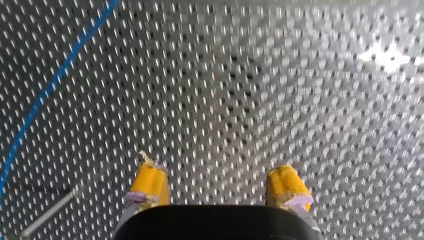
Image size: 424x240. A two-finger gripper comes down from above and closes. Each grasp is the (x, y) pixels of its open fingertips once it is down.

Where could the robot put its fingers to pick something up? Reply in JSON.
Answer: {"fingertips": [[25, 112], [43, 124]]}

